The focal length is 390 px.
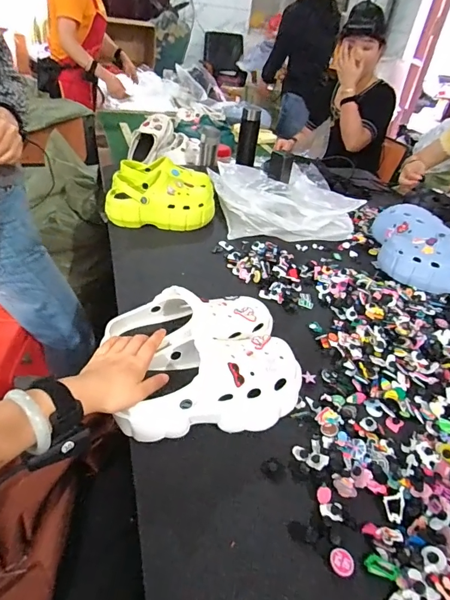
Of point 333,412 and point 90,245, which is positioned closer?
point 333,412

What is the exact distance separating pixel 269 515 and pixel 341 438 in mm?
142

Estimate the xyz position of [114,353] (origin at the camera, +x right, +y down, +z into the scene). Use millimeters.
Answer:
(-144, 70, 511)

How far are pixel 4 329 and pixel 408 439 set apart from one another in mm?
992

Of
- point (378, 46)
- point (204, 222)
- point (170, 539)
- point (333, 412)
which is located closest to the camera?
point (170, 539)

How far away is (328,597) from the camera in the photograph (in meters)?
0.39

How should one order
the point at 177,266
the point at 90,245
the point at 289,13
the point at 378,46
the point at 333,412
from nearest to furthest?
the point at 333,412 → the point at 177,266 → the point at 90,245 → the point at 378,46 → the point at 289,13

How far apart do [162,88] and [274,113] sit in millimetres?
722

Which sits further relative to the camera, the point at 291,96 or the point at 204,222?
the point at 291,96

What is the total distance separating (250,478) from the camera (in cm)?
48.4

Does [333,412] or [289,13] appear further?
[289,13]

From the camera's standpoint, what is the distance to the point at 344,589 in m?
0.40

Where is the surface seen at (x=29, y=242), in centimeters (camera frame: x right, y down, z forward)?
(-46.9, -13.9, 94.1)

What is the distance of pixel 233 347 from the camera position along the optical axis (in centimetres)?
53.8

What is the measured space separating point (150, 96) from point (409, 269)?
211.9 centimetres

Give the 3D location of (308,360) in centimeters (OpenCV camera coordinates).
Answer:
(13.9, 10.1, 66.0)

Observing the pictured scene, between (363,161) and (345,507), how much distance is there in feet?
5.05

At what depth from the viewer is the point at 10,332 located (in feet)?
3.44

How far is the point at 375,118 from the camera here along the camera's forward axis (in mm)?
1724

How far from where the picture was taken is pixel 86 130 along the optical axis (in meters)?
1.86

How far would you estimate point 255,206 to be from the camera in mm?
931

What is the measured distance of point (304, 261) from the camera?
0.90m

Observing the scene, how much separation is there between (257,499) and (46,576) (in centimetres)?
43.0
